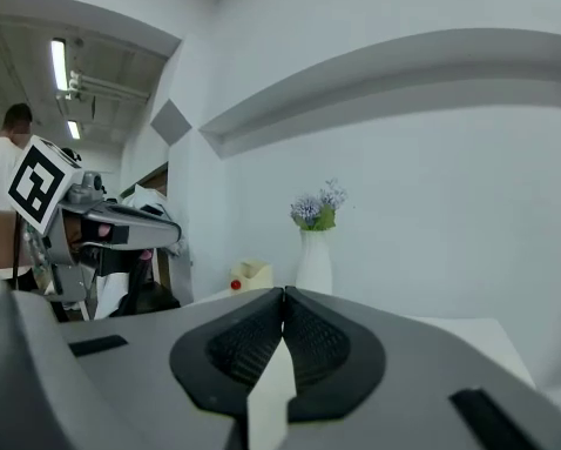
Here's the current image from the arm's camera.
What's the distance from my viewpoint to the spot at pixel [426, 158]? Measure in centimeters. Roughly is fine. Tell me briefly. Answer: The camera is 41 centimetres from the spot at pixel [426, 158].
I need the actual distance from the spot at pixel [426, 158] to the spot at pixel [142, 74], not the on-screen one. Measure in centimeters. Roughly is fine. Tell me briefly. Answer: Roughly 374 centimetres in a straight line.
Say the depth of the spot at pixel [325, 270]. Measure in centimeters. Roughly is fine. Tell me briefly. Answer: About 42 centimetres.
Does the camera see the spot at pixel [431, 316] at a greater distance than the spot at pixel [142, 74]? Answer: No.
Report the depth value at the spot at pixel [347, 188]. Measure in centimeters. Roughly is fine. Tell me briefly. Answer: Around 58 centimetres.
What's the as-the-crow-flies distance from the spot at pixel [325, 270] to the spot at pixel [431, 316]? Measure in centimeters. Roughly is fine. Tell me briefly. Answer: It's about 42 centimetres.
